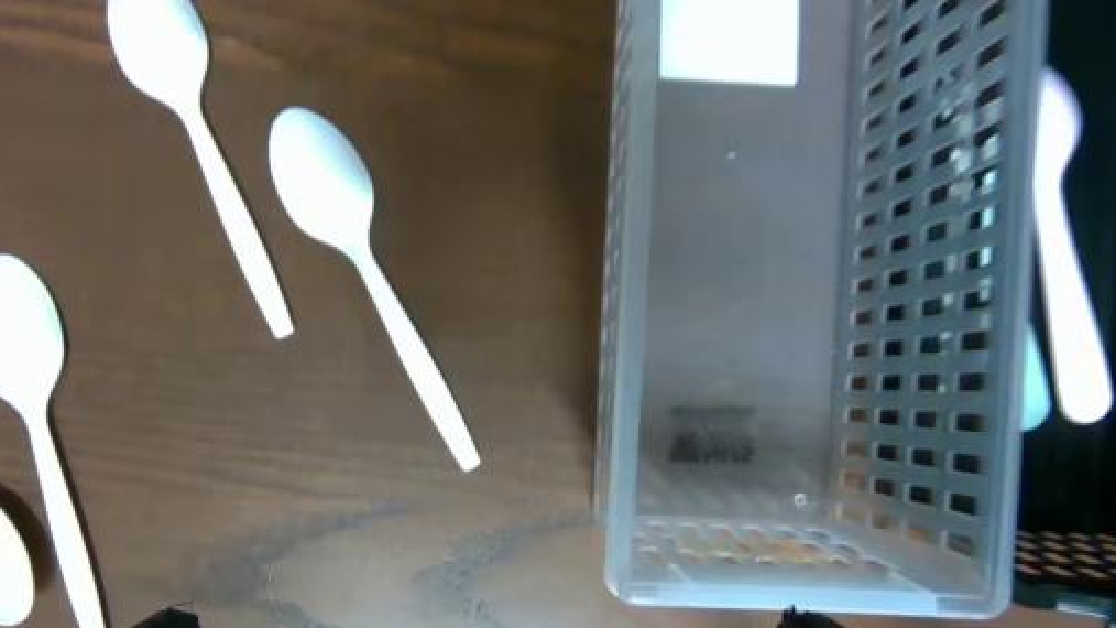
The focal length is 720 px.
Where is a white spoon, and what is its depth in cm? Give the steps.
Pixel: (318, 168)
Opposite edges: (286, 110), (466, 471)
Apparent size = sqrt((466 - 286)^2 + (471 - 110)^2) = 403 px
Real size: about 16.9 cm
Depth = focal length * real size / apparent size = 720 * 16.9 / 403 = 30.2 cm
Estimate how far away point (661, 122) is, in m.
0.306
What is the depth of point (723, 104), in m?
0.307
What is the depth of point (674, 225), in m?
0.307
